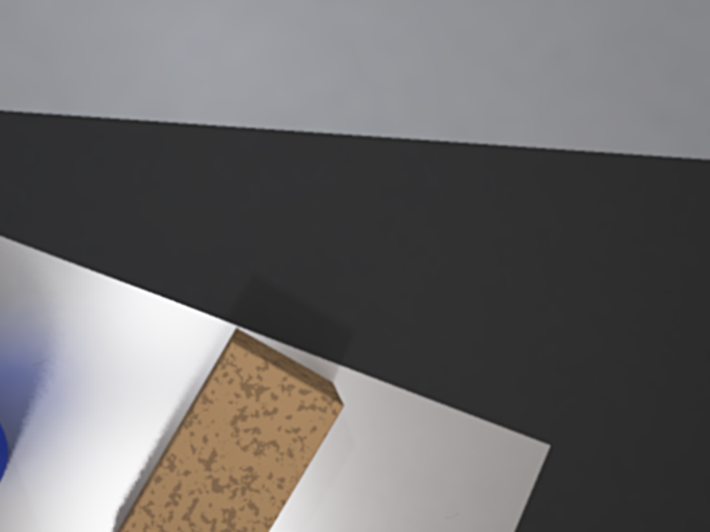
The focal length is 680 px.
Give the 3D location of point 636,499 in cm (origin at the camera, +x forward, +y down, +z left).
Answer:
(36.4, 12.1, -14.4)

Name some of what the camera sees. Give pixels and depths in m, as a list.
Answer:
- box (233, 465): 0.287 m

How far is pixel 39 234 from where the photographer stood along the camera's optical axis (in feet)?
1.038

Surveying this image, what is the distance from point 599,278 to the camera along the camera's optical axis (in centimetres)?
35.6

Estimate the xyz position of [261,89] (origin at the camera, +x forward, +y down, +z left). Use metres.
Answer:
(0.967, -0.252, 0.135)

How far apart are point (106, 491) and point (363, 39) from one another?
2.627 ft

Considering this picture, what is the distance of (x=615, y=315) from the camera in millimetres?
358

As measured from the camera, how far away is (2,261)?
31.4 centimetres

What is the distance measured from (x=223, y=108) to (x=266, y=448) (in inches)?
29.66

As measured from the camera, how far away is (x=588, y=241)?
354 millimetres

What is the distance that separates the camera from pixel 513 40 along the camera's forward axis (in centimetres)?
101.4

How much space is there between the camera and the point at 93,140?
0.318 metres

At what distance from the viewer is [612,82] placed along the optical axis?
1.037 meters

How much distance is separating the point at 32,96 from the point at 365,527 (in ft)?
2.715
